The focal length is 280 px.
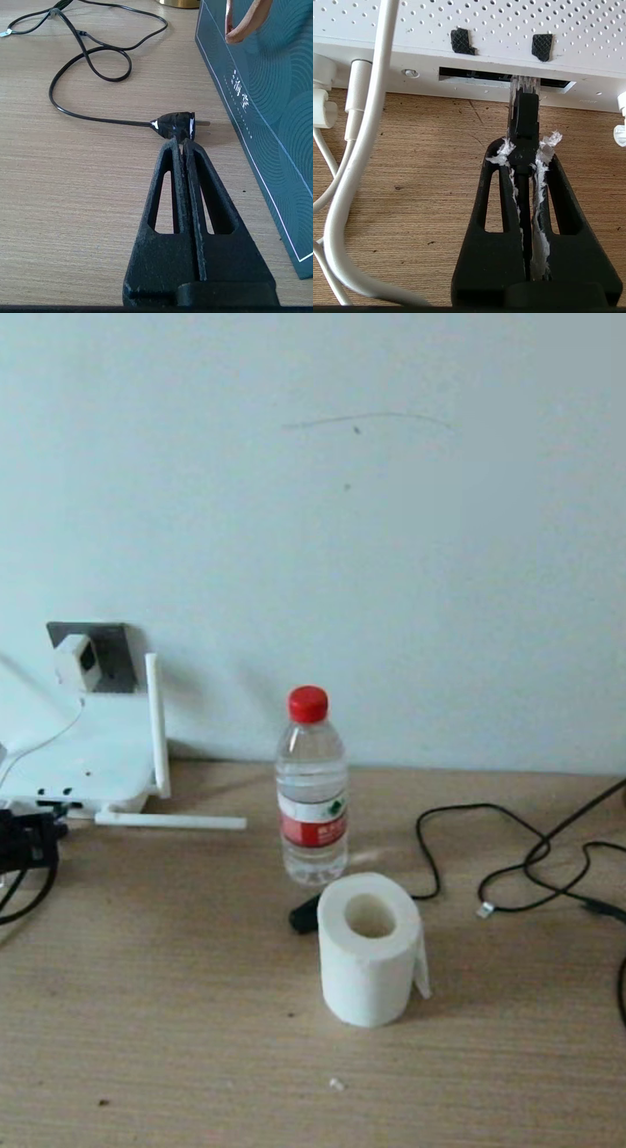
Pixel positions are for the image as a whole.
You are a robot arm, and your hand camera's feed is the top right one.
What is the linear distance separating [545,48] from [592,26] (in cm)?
2.6

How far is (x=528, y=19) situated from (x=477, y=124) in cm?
4.8

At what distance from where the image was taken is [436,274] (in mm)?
111

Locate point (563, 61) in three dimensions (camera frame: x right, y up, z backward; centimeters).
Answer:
(3.6, 3.6, -10.5)

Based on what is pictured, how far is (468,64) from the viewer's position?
103 mm

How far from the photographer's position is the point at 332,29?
0.096m

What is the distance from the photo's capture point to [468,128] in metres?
0.127

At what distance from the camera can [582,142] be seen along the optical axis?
5.25 inches

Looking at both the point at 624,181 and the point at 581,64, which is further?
the point at 624,181

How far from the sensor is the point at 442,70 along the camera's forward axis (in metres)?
0.111

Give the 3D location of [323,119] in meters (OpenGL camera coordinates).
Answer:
(-0.049, 0.012, -0.098)

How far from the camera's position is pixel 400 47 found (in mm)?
97

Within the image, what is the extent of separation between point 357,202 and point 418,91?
0.052 meters

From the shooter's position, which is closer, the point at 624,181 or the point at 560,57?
the point at 560,57

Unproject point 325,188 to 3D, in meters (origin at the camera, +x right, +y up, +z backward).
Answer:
(-0.056, -0.013, -0.115)

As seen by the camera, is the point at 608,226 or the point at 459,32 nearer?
the point at 459,32

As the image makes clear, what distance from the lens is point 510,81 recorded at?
0.384ft

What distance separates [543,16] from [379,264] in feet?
0.378

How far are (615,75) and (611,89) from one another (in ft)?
0.033

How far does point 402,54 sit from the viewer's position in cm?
9.9

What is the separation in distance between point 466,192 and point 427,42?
0.061 metres
